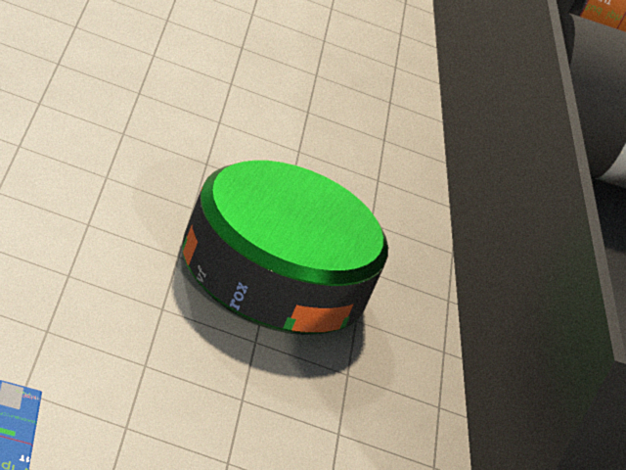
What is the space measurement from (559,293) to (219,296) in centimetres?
15.1

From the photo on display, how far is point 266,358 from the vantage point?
2.727 ft

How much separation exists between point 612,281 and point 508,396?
0.192m

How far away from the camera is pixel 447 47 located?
109.4cm

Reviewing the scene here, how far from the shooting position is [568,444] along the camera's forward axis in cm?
71.2

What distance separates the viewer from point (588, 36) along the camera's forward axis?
1.008 m

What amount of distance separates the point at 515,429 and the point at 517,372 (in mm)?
28

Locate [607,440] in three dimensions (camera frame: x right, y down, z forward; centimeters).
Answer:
(10.3, 7.2, 71.0)

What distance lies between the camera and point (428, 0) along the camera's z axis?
3.831 ft

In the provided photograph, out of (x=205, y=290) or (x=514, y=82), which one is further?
(x=514, y=82)

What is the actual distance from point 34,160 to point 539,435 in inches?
10.78

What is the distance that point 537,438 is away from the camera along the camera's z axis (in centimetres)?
74.8

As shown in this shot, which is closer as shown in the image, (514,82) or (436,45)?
(514,82)

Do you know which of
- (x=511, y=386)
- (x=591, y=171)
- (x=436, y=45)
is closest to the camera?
(x=511, y=386)

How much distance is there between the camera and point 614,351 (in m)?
0.696

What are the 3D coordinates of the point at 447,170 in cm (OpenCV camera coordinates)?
(6.7, -3.2, 101.0)

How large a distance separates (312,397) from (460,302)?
11.8cm

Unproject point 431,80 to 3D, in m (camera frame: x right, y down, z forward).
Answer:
(0.064, -0.083, 1.086)

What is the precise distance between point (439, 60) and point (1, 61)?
265 millimetres

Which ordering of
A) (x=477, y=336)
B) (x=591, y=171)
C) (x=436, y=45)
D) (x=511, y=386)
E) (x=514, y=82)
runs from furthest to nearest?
(x=436, y=45) → (x=591, y=171) → (x=514, y=82) → (x=477, y=336) → (x=511, y=386)

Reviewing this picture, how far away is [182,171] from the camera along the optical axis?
36.44 inches

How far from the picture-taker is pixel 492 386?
0.823m
